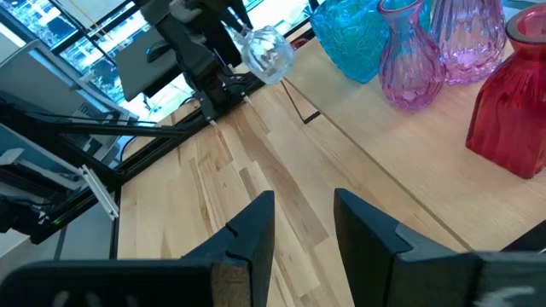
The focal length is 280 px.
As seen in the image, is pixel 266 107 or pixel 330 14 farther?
pixel 266 107

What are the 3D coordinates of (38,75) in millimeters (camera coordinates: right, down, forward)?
(-1346, -440, 1536)

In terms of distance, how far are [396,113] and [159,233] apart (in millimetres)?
504

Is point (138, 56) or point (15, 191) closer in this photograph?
point (138, 56)

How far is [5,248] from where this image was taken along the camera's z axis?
8.334 feet

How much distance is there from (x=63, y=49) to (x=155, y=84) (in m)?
2.821

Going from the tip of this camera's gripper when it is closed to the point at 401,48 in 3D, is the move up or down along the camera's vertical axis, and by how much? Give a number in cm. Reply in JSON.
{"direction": "up", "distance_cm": 11.3}

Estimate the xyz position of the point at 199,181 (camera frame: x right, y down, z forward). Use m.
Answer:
(-0.176, 0.060, 0.611)

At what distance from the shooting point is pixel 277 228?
0.450 m

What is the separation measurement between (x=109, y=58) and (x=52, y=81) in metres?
1.555

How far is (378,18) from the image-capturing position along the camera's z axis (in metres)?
0.307

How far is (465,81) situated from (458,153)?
3.35 inches

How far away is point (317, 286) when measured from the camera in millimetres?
369

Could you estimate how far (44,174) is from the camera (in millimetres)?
1679

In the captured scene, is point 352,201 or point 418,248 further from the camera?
point 352,201

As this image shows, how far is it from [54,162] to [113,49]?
67.99 inches

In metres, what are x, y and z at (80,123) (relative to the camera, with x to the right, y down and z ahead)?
(-0.451, -0.070, 0.624)

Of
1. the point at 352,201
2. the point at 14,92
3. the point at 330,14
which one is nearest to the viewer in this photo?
the point at 352,201

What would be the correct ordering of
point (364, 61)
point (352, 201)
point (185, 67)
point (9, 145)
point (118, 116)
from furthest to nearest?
point (118, 116), point (9, 145), point (185, 67), point (364, 61), point (352, 201)

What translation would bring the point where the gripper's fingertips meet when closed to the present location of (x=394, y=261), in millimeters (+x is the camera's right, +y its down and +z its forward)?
(15, 5, -49)

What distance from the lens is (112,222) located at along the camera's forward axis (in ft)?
2.182

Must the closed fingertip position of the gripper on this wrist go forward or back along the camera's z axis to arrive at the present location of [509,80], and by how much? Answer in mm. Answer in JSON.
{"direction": "forward", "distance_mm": 65}

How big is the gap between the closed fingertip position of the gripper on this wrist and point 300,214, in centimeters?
34.8

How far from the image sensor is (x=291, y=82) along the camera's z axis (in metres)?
0.421

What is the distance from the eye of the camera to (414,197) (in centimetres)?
23.7

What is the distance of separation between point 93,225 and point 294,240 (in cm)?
56.1

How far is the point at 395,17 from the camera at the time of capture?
0.732 ft
